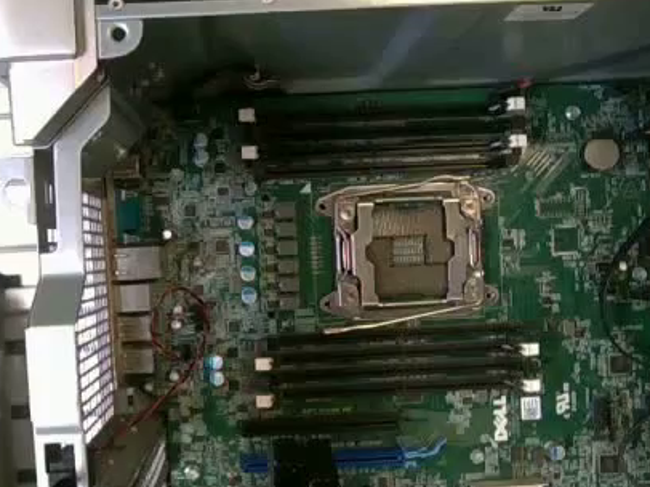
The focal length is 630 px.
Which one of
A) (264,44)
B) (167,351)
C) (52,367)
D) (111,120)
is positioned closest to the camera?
(52,367)

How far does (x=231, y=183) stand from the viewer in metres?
0.354

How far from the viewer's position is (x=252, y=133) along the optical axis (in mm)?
342

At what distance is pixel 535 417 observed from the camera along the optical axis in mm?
372

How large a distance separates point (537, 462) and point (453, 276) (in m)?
0.119

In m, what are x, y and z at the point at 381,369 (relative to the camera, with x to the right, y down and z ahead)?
(0.031, 0.071, 0.359)

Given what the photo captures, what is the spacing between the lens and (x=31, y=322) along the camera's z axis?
0.648ft

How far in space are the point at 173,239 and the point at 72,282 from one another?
14.0 centimetres

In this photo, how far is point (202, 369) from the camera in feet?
1.145

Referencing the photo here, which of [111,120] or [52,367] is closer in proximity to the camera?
[52,367]

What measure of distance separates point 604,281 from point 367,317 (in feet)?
0.445

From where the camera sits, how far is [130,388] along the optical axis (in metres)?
0.324

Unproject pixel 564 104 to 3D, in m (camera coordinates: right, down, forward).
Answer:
(0.135, -0.078, 0.378)

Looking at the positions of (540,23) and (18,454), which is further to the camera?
(18,454)

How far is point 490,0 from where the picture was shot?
22.3 cm

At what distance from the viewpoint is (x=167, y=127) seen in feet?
1.152

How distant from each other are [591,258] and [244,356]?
0.206 meters
